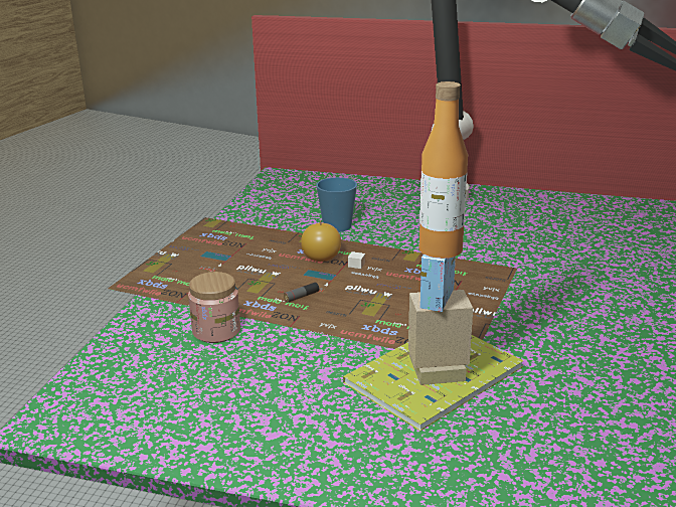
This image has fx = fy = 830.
Tell me: the book located at x=429, y=400 or the battery located at x=301, y=292, which is nearer the camera?
The book is closest.
What's the distance from my viewpoint to the jar located at x=214, y=307 in cm?
The camera is 131.1 centimeters from the jar located at x=214, y=307.
Depth-wise, which is further back, pixel x=400, y=407 or pixel x=389, y=251?
That would be pixel x=389, y=251.
Tell me: pixel x=477, y=313 or the box located at x=437, y=282, which is nearer the camera?
Closer: the box located at x=437, y=282
How far into the scene is pixel x=447, y=324, counting from the camera in cm?
Somewhere near 118.3 centimeters.
